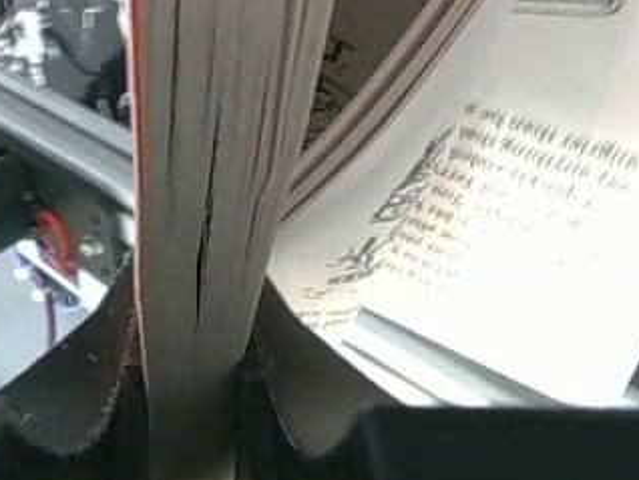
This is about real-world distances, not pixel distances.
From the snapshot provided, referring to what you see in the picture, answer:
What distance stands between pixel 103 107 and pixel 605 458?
40.2cm

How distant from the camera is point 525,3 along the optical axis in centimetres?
23.3

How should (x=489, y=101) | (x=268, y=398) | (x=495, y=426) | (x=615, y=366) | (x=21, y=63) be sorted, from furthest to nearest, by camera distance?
(x=21, y=63), (x=615, y=366), (x=489, y=101), (x=268, y=398), (x=495, y=426)

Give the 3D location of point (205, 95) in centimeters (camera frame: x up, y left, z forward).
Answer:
(1.5, 1.2, 7.9)

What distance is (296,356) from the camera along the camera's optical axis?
0.094 m

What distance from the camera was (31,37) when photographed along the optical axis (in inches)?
16.50

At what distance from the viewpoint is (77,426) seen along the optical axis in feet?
0.224

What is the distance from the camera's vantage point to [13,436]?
39mm

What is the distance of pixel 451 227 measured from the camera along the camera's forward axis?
0.296 metres

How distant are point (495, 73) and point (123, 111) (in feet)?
0.703

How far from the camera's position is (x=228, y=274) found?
93mm

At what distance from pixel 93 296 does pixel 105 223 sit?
83 millimetres

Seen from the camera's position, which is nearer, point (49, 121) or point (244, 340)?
point (244, 340)

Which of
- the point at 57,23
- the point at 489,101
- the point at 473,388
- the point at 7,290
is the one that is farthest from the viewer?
the point at 7,290

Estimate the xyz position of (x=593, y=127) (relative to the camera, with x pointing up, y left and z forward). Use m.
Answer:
(0.033, -0.079, 0.241)

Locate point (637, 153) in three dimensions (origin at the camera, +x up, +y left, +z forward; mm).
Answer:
(25, -90, 237)

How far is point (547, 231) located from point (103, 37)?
23.1 cm

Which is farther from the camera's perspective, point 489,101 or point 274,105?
point 489,101

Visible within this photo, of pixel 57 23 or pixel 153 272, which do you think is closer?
pixel 153 272

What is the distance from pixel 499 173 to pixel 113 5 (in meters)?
0.199

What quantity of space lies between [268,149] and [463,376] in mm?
262

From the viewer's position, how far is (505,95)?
0.831 ft

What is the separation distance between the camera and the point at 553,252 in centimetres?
27.3
